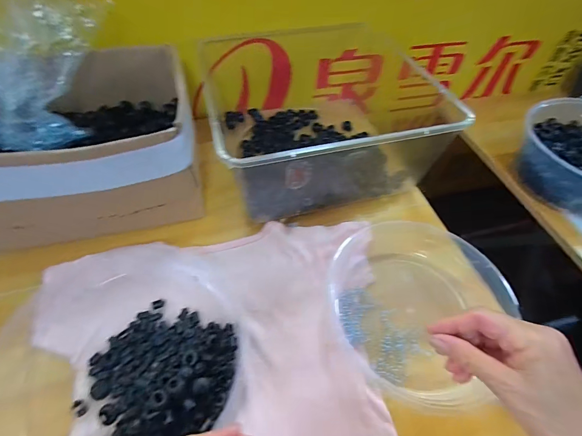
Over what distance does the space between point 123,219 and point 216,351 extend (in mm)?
209

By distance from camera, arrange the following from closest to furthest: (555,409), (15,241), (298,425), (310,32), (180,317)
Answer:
(555,409), (298,425), (180,317), (15,241), (310,32)

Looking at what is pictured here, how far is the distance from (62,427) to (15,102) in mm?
387

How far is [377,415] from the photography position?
0.985 ft

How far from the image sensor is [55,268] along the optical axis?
1.239ft

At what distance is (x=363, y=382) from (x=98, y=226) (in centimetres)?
36.7

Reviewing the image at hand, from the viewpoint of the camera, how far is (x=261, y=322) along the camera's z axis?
344 mm

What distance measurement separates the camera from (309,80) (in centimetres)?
58.8

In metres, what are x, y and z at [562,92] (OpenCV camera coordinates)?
(0.676, -0.313, 0.777)

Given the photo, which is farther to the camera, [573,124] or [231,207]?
[573,124]

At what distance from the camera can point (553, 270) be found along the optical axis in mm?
743

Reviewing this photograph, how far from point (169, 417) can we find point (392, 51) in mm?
1120

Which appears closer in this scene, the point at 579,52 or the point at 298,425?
the point at 298,425

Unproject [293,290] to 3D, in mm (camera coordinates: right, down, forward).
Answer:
(3, 87, 373)

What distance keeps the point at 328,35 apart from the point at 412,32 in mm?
584

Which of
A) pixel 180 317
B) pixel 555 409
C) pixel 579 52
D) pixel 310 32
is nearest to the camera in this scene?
pixel 555 409

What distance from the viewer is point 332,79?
23.37 inches

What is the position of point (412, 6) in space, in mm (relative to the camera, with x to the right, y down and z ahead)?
(360, -627, 924)

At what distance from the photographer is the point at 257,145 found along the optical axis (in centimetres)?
53.3

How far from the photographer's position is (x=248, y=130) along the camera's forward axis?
1.812ft

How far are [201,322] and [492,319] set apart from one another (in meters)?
0.280

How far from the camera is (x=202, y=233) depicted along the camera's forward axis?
438mm

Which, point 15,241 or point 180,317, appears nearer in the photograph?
point 180,317
